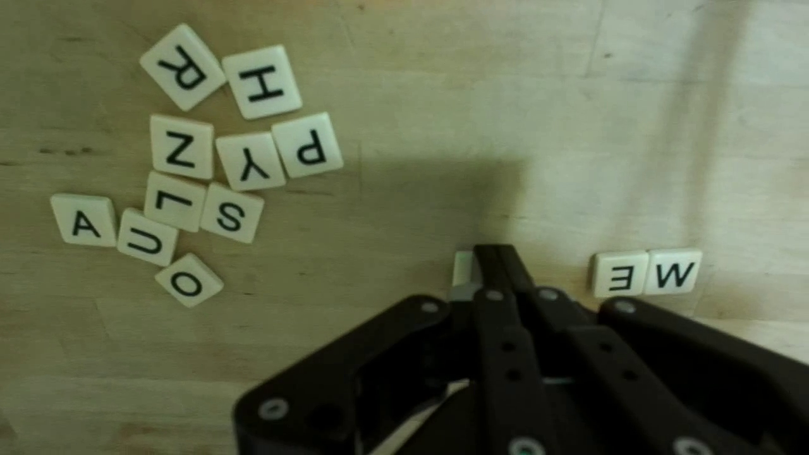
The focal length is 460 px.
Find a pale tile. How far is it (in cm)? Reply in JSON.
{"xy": [462, 268], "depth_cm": 17.7}
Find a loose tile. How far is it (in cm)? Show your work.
Position in the image: (175, 200)
Edges: (146, 194), (201, 210)
Span in the image = sqrt((201 - 146)**2 + (210 - 194)**2) = 57 px
Real span ~ 1.9 cm
Depth = focal length * real span / span in the image = 460 * 1.9 / 57 = 15.3 cm
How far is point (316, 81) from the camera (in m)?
0.142
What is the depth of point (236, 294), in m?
0.184
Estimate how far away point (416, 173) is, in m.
0.157
